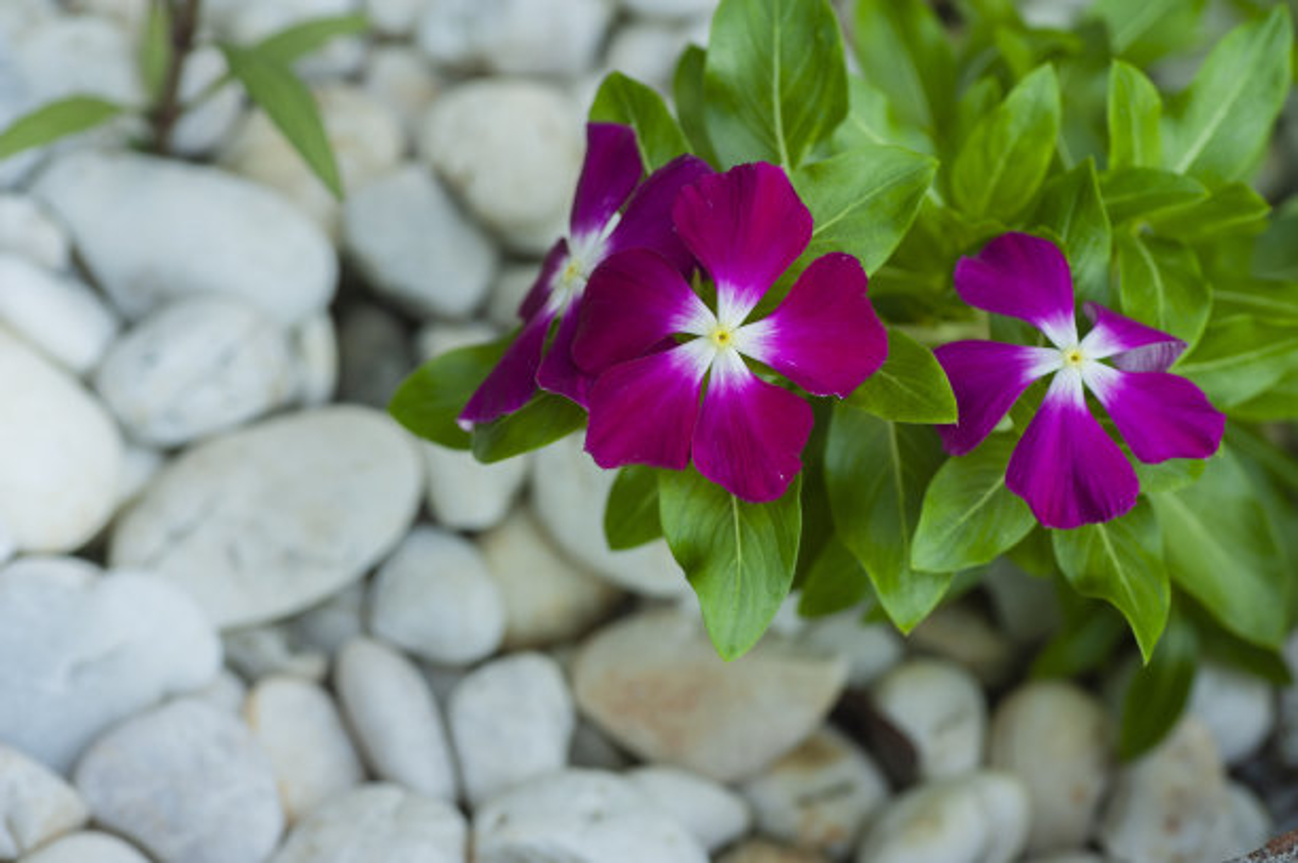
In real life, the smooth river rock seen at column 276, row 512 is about 0.06 meters long.
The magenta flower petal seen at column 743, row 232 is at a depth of 0.24 meters.
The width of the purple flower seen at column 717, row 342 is 0.04 meters.
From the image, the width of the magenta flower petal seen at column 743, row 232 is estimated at 0.02 meters.
